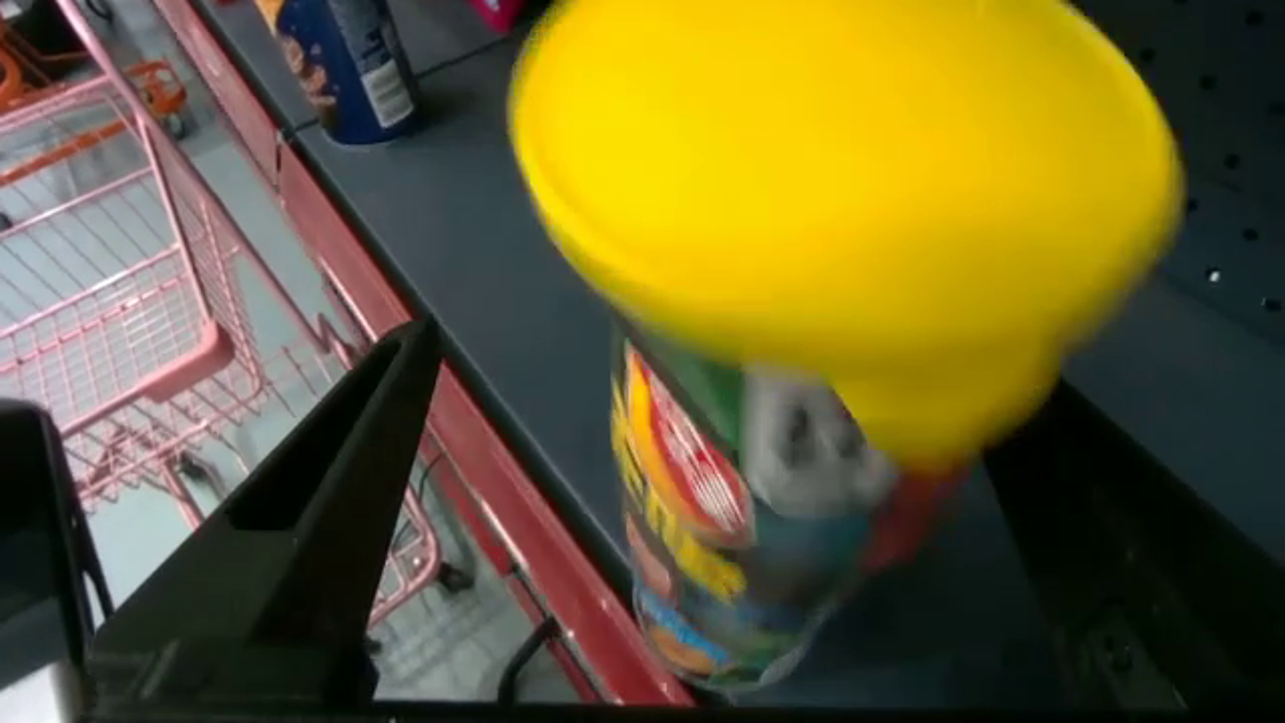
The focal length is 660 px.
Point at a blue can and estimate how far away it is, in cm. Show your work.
Position in the image: (336, 33)
Edges: (302, 81), (394, 33)
Apparent span = √((394 − 302)² + (81 − 33)²) = 104 px
True span ≈ 5.9 cm
Distance = focal length × true span ÷ apparent span = 660 × 5.9 ÷ 104 = 37.4 cm
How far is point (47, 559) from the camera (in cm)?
40.0
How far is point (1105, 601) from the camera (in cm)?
8.4
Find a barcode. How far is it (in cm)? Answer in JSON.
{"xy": [386, 89], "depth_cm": 39.0}
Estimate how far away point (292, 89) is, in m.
0.46
